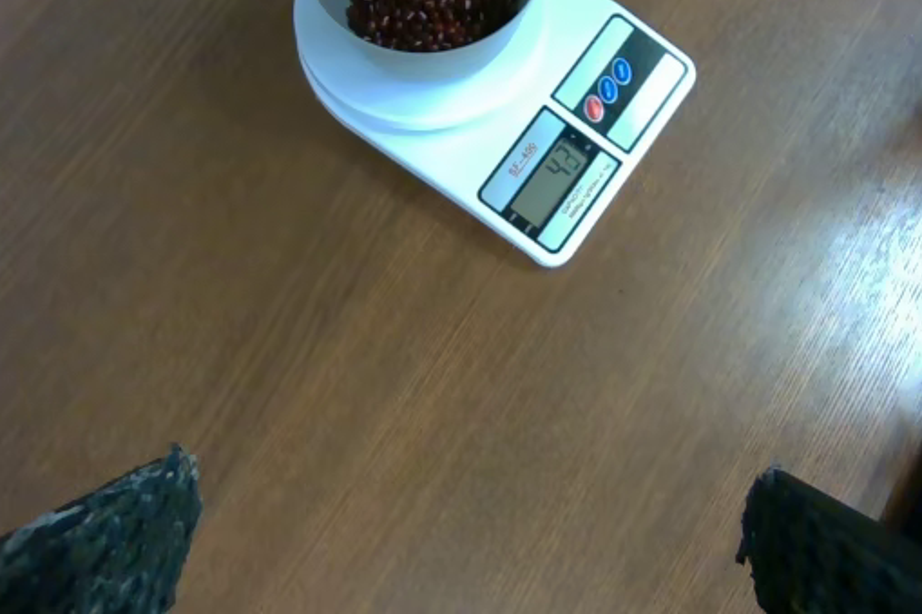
Operator: Still short of the display near <547, 167> after the jaws advance 60 cm straight ahead?
Robot: no
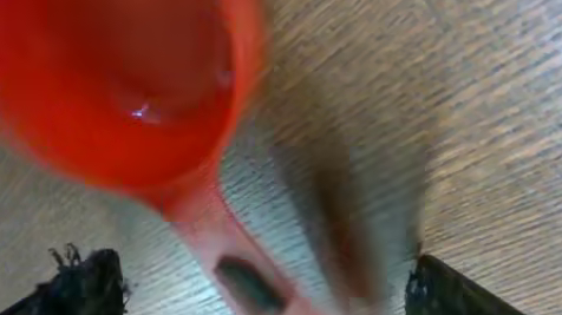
Operator: Still short of the red scoop near <97, 50> after the jaws advance 6.1 cm straight ahead?
Robot: no
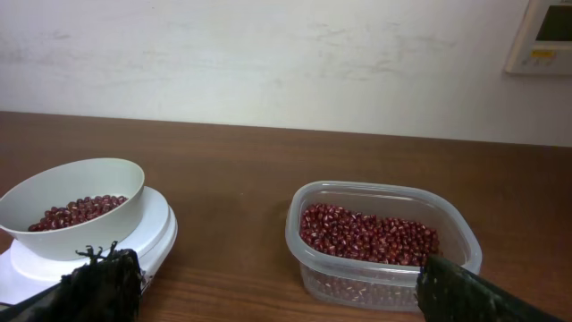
Operator: Still short of the bowl near <81, 191> after the jaws advance 50 cm straight ahead?
Robot: no
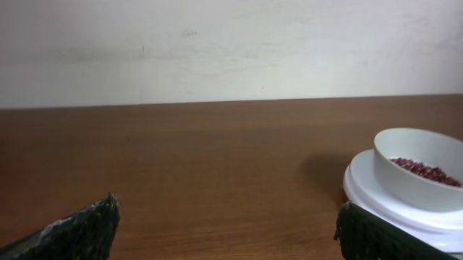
Operator: Still short of the bowl near <419, 181> after the jaws advance 6.6 cm straight ahead?
Robot: yes
